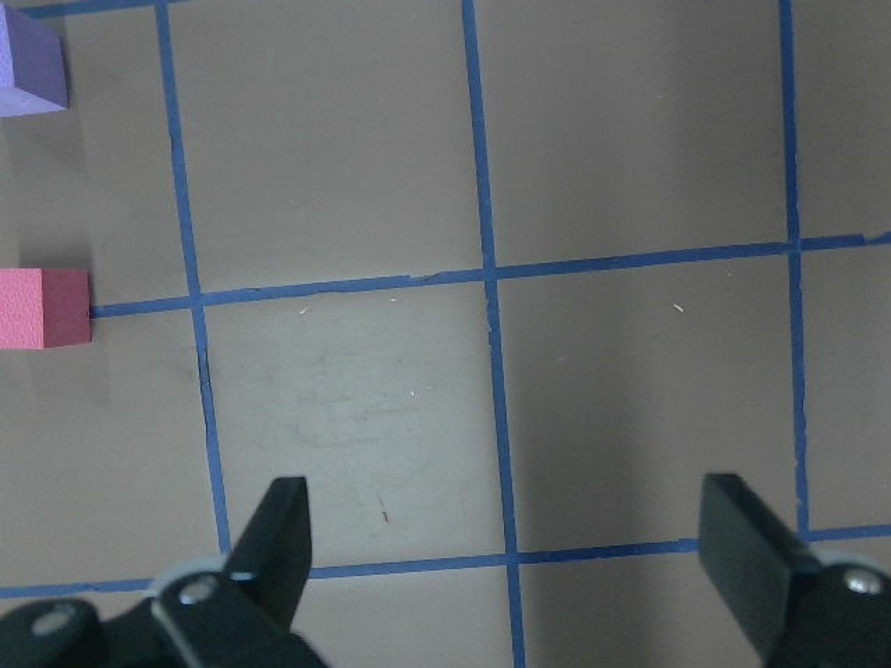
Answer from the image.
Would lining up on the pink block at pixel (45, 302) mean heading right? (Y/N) N
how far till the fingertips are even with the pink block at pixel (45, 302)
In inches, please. 12.4 inches from the fingertips.
